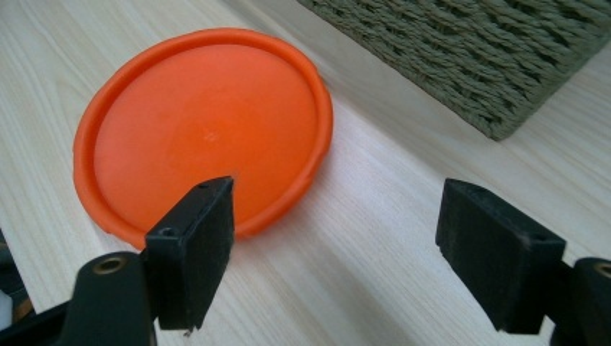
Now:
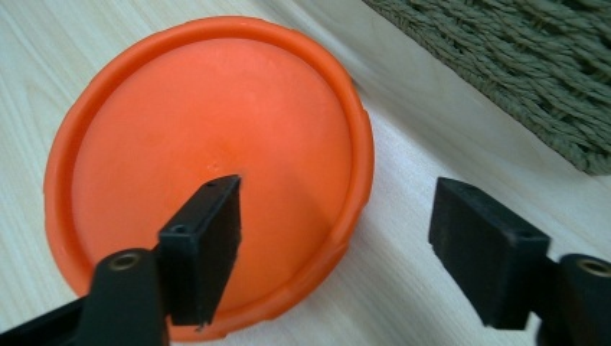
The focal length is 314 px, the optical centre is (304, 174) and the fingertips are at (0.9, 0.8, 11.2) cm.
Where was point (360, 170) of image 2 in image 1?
[323, 130]
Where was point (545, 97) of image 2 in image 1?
[456, 81]
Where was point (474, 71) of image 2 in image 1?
[410, 68]
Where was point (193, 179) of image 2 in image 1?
[193, 147]
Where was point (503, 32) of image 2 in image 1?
[422, 36]
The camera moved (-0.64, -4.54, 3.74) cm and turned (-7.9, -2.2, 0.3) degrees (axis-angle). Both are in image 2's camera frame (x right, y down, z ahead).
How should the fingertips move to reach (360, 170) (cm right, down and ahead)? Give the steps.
In image 1: (323, 130)
Lens distortion: small
With the camera's turn undone = (323, 130) rotated by (7.9, 2.2, -0.3) degrees = (336, 84)
Disparity in y = 84 - 170 = -86 px
Pixels from centre = 84 - 174 = -90 px
Depth = (focal length * move down - pixels from centre * move ahead) / disparity = (314 * (-4.54) - (-90) * 3.74) / (-86) = (-1425.56 - (-336.6)) / (-86) = -1088.96 / (-86) = 12.7 cm
Right of the camera = (x - centre x) * depth / focal length = (360 - 304) * 12.7 / 314 = 2.3 cm
Down from the camera = (y - centre y) * depth / focal length = (170 - 174) * 12.7 / 314 = -0.2 cm
Offset = (right, down, depth) - fingertips = (2.3, -0.2, 12.7) - (0.9, 0.8, 11.2) = (1.4, -1.0, 1.5) cm
Between the fingers? no
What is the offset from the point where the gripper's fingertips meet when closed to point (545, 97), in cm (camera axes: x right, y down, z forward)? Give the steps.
In image 1: (456, 81)
Lens distortion: small
With the camera's turn undone = (456, 81) rotated by (7.9, 2.2, -0.3) degrees = (479, 28)
Disparity in y = 28 - 97 = -69 px
Pixels from centre = 28 - 174 = -146 px
Depth = (focal length * move down - pixels from centre * move ahead) / disparity = (314 * (-4.54) - (-146) * 3.74) / (-69) = (-1425.56 - (-546.04)) / (-69) = -879.52 / (-69) = 12.7 cm
Right of the camera: about 9.9 cm
Down from the camera: about -3.2 cm
Offset = (right, down, depth) - fingertips = (9.9, -3.2, 12.7) - (0.9, 0.8, 11.2) = (9.0, -4.0, 1.5) cm
Between the fingers? no
